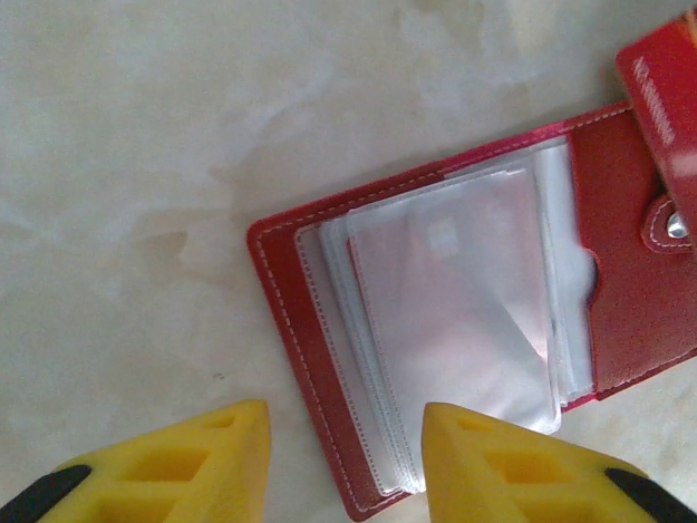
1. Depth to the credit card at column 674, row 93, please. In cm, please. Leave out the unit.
12.4
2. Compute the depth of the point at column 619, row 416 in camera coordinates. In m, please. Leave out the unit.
0.177
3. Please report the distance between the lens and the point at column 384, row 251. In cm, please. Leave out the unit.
12.4
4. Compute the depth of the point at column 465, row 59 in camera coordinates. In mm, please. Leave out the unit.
124
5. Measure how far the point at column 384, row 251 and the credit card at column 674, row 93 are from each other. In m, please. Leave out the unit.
0.094
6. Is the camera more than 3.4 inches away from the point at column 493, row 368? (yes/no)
Yes
